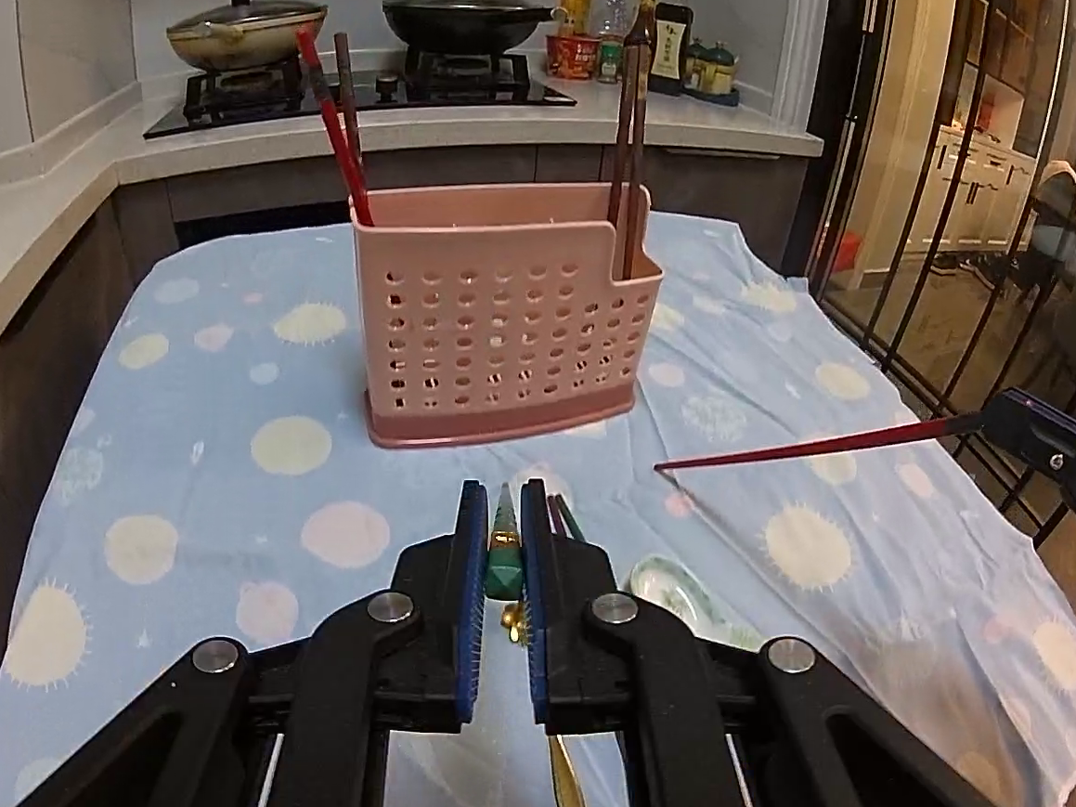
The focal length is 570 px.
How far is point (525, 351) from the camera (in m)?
0.336
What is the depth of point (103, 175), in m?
0.644
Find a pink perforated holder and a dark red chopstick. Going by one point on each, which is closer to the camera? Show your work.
Pink perforated holder: at (499, 329), depth: about 32.1 cm
Dark red chopstick: at (973, 425), depth: about 15.7 cm
Depths: 15.7 < 32.1
Closer to the camera: dark red chopstick
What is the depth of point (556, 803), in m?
0.183
